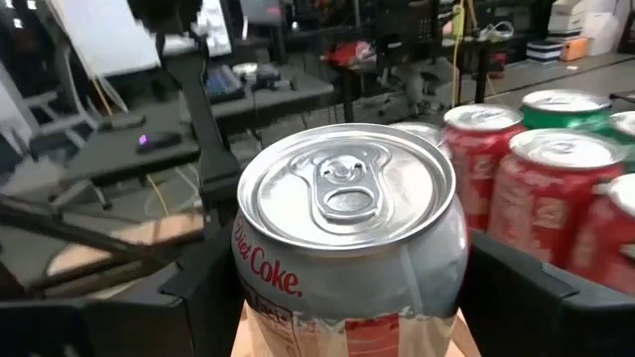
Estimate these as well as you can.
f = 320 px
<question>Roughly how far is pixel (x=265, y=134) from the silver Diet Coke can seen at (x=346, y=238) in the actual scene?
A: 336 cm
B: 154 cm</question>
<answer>A</answer>
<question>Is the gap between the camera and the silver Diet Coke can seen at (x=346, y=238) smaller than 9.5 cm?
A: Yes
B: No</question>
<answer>A</answer>
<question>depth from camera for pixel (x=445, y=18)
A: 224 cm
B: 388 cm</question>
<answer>A</answer>
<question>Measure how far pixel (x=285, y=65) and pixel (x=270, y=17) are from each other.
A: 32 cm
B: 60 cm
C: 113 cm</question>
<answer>A</answer>
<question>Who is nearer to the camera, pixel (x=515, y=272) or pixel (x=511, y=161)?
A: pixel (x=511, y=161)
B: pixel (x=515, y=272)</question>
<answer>B</answer>
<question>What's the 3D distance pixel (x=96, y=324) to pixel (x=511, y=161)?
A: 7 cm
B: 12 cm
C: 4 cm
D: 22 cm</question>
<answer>D</answer>
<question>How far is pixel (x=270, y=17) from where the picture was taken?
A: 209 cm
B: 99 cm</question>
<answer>B</answer>
